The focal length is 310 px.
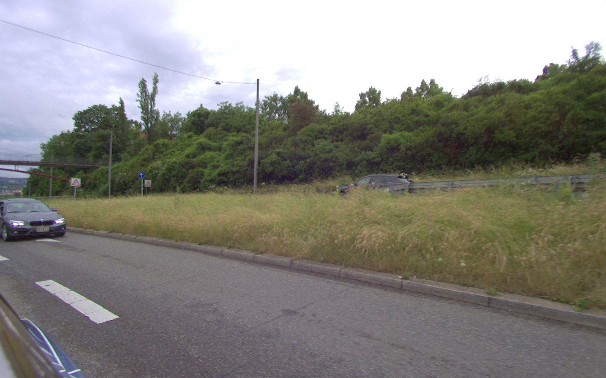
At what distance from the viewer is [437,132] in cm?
2215

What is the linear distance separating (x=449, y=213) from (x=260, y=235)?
434 cm

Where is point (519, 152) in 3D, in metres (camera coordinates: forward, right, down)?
(19.39, 13.59, -2.09)

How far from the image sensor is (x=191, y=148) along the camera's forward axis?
159ft

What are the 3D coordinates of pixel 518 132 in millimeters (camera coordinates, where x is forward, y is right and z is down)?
(19216, 13439, -3290)

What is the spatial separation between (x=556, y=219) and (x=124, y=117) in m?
80.2

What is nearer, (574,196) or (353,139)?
(574,196)

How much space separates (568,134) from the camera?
17609 millimetres

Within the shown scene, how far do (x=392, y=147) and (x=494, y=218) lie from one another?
19.5 metres

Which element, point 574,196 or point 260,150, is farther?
point 260,150

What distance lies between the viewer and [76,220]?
14397 mm

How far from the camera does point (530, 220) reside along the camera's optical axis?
5.39 meters

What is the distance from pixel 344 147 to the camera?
2666 cm

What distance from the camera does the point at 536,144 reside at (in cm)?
1875

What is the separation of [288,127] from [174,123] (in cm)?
4270

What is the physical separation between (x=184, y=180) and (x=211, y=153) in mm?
5059

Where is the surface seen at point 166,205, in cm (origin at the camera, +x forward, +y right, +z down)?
(1377, -577, 75)

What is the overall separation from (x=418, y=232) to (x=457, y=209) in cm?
88

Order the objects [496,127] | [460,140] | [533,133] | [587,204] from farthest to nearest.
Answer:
[460,140]
[496,127]
[533,133]
[587,204]

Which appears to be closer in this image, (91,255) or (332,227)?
(332,227)

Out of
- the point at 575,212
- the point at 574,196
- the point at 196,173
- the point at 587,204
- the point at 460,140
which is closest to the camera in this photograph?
the point at 575,212

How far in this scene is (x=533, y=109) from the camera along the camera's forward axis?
18799mm

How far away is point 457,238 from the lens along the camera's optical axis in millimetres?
5027
